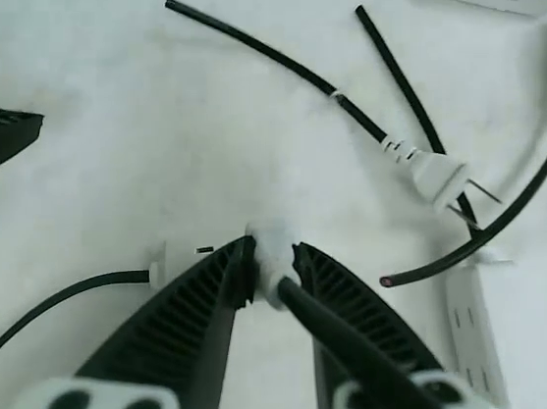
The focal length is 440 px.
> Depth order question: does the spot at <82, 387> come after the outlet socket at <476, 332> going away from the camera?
no
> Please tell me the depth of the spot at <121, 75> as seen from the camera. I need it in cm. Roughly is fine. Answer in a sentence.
The camera sees the spot at <121, 75> at a depth of 23 centimeters.
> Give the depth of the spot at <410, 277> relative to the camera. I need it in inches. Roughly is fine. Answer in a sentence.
Looking through the camera, the spot at <410, 277> is about 7 inches away.
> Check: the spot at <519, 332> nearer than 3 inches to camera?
no
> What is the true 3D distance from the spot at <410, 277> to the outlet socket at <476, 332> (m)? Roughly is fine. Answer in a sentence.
A straight line from the spot at <410, 277> to the outlet socket at <476, 332> would be 0.03 meters long.
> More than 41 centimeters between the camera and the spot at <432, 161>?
no
